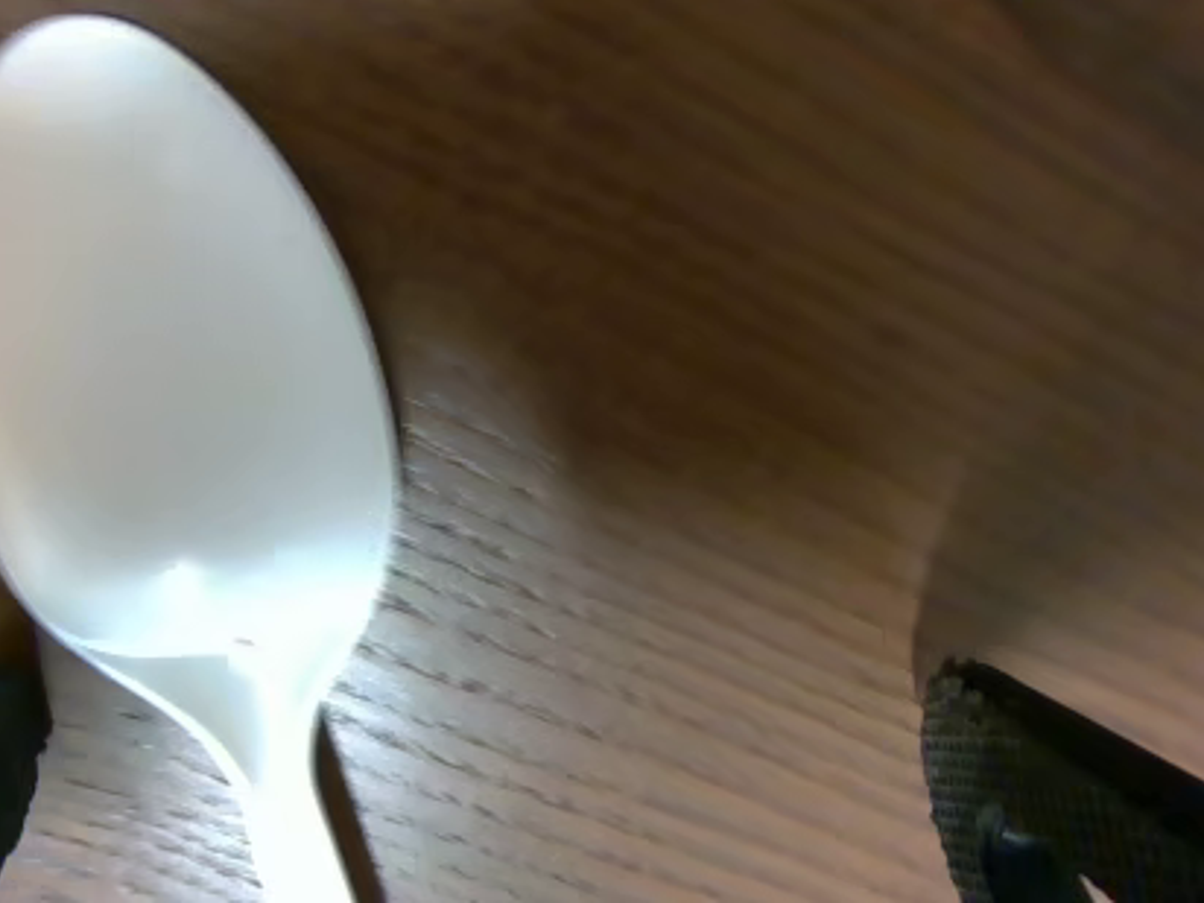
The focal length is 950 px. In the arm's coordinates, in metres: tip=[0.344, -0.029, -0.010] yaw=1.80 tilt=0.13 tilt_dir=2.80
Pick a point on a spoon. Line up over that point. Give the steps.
Spoon: at (165, 404)
Going straight down, the gripper lands at: (456, 691)
Offset right in the image ≈ -0.026 m
Offset up in the image ≈ 0.035 m
Image right, in the arm's axes = (cos(yaw), sin(yaw)) = (cos(1.80), sin(1.80)) = (-0.227, 0.974)
Image up, in the arm's axes = (-sin(yaw), cos(yaw)) = (-0.974, -0.227)
Move = offset right * image right + offset up * image up = -0.026 * (-0.227, 0.974) + 0.035 * (-0.974, -0.227) = (-0.028, -0.033) m
Target = tip + move = (0.344, -0.029) + (-0.028, -0.033) = (0.316, -0.062) m
Length of the move = sqrt((-0.028)^2 + (-0.033)^2) = 0.043 m
Already lined up (within 0.02 m)? 0.043 >= 0.02, so no
